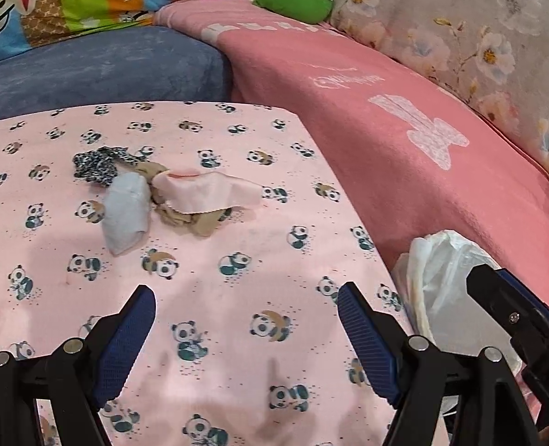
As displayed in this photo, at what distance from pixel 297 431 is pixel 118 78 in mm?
679

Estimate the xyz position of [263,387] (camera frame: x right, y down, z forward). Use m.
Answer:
(-0.006, 0.133, 0.203)

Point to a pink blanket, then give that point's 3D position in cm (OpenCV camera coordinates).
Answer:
(403, 149), at (22.3, -12.3, 44.2)

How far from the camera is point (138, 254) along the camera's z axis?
245mm

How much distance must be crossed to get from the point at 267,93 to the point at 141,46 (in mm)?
396

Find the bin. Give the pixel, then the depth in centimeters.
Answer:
[445, 278], 40.4 centimeters

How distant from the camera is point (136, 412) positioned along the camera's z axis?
0.16 meters

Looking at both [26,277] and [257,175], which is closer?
[26,277]

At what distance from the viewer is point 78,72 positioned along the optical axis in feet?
1.48

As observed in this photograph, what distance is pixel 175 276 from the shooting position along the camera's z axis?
0.796ft

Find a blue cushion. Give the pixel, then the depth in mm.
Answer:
(93,70), 470 mm

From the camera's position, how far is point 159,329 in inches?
8.25

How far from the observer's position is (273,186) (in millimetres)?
349

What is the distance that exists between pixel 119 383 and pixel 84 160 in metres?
0.29

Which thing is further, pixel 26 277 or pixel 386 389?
pixel 26 277

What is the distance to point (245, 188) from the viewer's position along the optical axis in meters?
0.28

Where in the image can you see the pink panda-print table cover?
[9,278]

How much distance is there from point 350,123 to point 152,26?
772 mm

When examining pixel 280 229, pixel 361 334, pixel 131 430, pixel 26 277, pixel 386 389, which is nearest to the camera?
pixel 386 389

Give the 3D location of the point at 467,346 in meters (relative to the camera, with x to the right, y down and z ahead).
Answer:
(0.342, 0.217, 0.379)

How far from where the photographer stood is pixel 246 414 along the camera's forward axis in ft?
0.61
